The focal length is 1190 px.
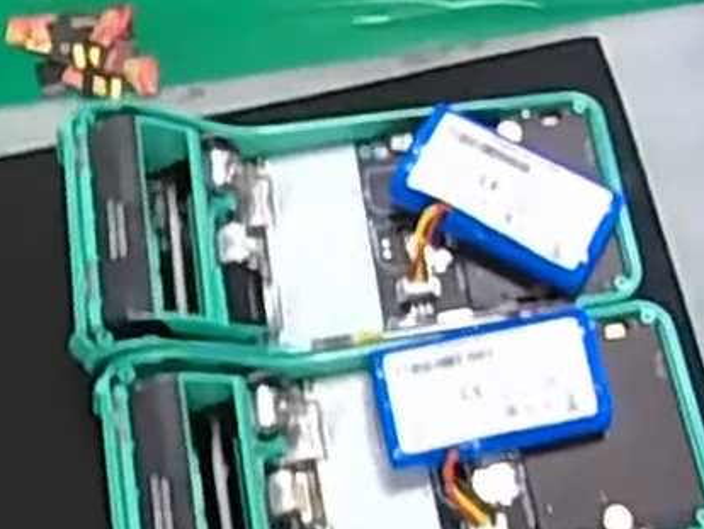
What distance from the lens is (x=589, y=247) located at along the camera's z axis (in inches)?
14.12

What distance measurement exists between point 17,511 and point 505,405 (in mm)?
157

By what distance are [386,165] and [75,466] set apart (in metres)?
0.14

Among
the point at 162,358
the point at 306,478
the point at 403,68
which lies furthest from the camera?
the point at 403,68

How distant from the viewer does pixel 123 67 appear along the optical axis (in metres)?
0.43

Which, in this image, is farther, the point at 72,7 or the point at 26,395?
the point at 72,7

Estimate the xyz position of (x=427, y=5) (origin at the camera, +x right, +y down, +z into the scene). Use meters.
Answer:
(0.028, -0.095, 0.435)

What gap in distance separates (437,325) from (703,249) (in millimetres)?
100

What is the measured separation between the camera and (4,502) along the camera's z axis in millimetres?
381

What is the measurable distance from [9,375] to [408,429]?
139 millimetres

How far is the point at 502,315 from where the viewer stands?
366 mm

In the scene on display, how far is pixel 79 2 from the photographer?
44.1 cm

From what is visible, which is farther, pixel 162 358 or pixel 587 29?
pixel 587 29

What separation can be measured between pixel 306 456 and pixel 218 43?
0.16 metres

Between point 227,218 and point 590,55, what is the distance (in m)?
0.14

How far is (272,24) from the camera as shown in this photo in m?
0.44

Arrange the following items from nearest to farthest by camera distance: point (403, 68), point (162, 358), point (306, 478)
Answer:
point (162, 358)
point (306, 478)
point (403, 68)

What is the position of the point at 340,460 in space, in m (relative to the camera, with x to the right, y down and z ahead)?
(-0.003, 0.058, 0.363)

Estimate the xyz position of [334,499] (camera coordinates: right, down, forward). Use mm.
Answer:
(-5, 70, 362)

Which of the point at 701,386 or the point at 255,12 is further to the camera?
the point at 255,12

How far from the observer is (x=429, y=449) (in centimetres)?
34.1

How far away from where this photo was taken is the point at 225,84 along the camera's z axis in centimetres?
43.0

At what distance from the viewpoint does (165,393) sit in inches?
12.56
